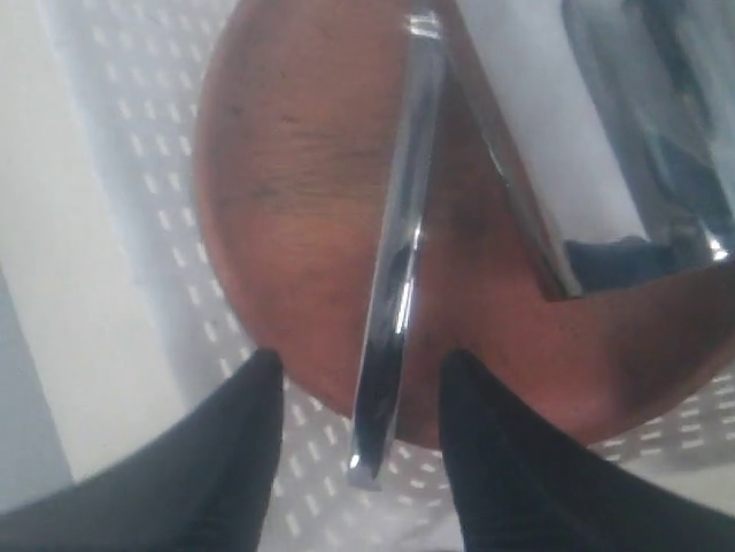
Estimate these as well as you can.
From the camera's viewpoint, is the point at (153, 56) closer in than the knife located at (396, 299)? No
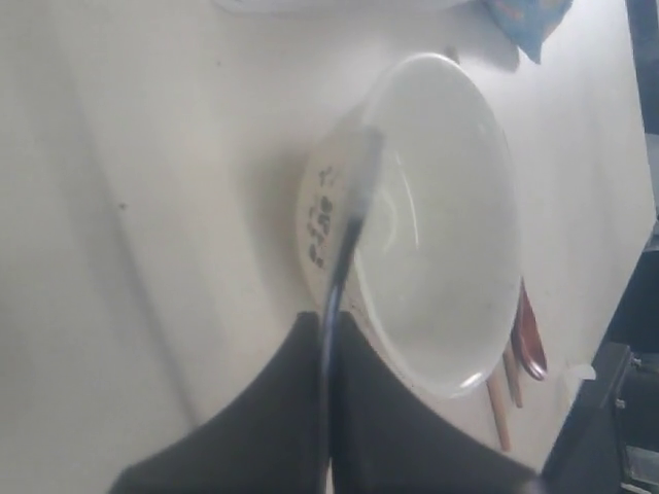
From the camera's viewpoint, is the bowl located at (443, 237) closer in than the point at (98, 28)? No
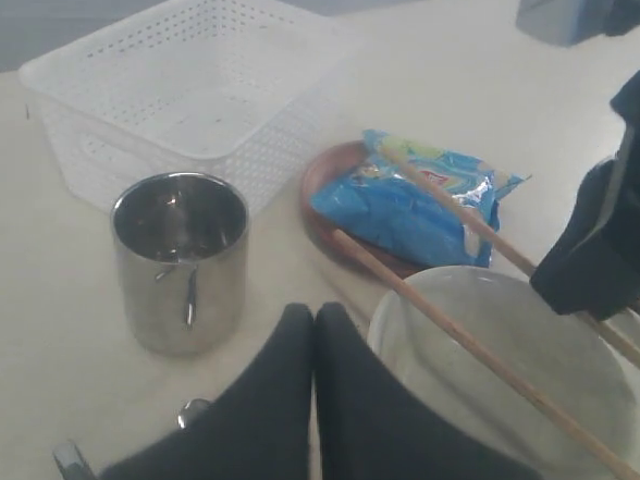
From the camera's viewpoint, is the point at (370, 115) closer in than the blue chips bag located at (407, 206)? No
